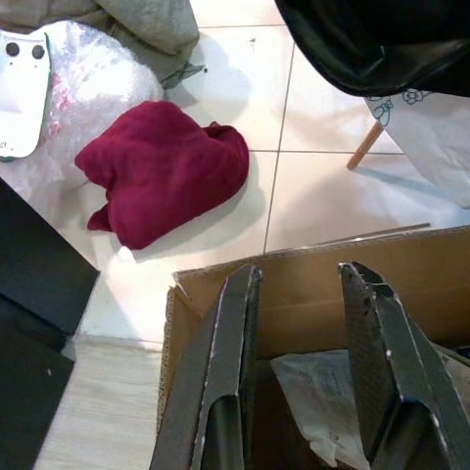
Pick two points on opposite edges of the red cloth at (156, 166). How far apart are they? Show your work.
Physical span ≈ 24.1 cm
Opposite edges: (126, 113), (187, 220)
Apparent span = √((187 - 126)² + (220 - 113)²) = 123 px
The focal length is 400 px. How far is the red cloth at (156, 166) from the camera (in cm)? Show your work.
Depth = focal length · physical span / apparent span = 400 · 24.1 / 123 = 78.4 cm
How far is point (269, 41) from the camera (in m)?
1.195
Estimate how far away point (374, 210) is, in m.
0.850
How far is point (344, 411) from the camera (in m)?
0.475
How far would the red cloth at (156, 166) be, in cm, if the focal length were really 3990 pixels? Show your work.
Depth = focal length · physical span / apparent span = 3990 · 24.1 / 123 = 781.8 cm
